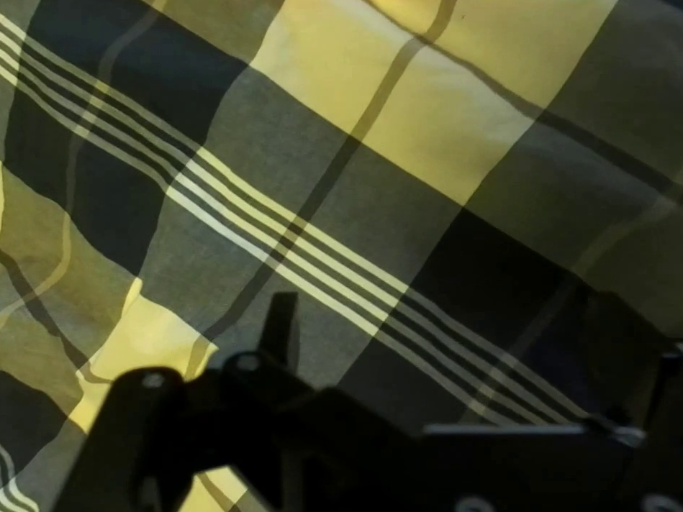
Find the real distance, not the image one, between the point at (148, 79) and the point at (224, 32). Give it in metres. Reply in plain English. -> 0.057 metres or so.
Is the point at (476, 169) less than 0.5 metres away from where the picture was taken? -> Yes
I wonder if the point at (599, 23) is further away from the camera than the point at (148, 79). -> No
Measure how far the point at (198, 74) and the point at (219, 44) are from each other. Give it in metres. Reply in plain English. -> 0.022 metres or so.
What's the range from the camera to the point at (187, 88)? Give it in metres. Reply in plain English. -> 0.330 metres from the camera.
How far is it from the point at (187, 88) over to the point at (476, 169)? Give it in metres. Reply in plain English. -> It comes to 0.185 metres.
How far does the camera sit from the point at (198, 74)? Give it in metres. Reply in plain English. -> 0.328 metres or so.
